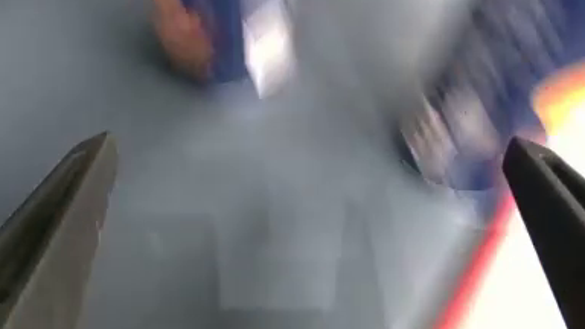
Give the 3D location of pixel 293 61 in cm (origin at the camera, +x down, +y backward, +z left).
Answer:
(-5.4, -26.5, 0.0)

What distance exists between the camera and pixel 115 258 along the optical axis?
0.211 metres

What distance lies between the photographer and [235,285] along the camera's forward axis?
206 mm

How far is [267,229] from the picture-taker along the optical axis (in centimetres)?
21.8

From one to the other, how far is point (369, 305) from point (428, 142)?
7.6 cm

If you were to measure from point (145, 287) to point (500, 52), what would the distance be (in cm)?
16.2

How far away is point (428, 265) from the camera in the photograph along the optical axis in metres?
0.210

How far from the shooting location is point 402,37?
0.895ft

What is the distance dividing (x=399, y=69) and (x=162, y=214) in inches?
5.56

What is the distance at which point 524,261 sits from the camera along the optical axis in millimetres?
220

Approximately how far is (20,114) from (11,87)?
0.020 m

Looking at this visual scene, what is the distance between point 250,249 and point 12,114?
0.142 meters

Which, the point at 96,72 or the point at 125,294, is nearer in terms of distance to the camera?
the point at 125,294

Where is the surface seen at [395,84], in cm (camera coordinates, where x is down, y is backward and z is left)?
(-4.1, -25.7, -5.2)

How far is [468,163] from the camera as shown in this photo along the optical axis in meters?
0.212

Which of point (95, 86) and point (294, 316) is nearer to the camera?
point (294, 316)

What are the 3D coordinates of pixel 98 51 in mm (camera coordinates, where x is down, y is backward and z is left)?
(-62, -267, 106)

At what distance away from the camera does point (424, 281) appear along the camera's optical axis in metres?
0.207

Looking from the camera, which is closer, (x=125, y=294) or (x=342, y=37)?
(x=125, y=294)

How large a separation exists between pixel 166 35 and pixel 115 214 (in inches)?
3.37

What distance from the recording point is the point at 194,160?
235 millimetres
